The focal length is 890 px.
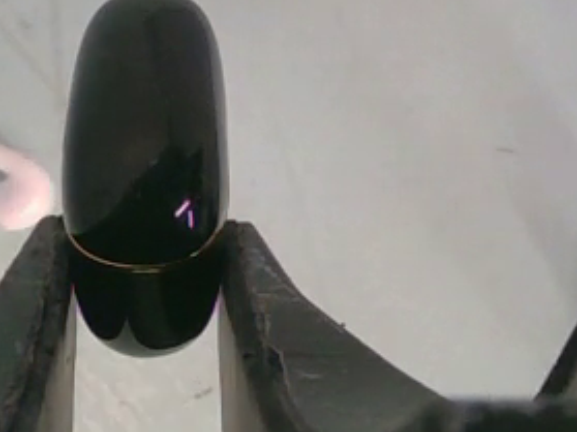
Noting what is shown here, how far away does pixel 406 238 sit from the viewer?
1.072ft

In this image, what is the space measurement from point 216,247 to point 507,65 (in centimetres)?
27.3

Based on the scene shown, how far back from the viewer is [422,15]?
342 millimetres

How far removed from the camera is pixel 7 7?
0.231m

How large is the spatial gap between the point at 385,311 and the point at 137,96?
0.210m

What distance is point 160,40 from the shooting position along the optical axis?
12.6 centimetres

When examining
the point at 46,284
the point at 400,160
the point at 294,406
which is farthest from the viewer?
the point at 400,160

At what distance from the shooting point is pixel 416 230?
331mm

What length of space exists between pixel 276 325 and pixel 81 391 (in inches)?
6.11

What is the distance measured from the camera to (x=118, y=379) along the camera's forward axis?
24.8cm

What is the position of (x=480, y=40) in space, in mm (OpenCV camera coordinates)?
(76, -71, 363)

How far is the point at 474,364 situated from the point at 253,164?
123mm

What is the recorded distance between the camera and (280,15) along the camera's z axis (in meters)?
0.295

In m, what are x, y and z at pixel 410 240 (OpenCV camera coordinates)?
(0.042, 0.008, 0.329)

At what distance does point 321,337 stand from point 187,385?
173 mm

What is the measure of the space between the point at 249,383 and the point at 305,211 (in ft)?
0.671

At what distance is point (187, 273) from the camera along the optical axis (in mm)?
123

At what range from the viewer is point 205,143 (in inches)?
4.81

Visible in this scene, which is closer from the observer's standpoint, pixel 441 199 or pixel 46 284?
pixel 46 284

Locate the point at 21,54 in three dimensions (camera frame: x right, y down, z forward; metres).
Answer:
(-0.073, -0.044, 0.233)

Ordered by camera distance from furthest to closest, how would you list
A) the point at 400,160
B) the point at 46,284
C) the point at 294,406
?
the point at 400,160 > the point at 46,284 > the point at 294,406

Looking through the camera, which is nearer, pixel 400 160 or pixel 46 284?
pixel 46 284

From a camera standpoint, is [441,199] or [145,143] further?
[441,199]
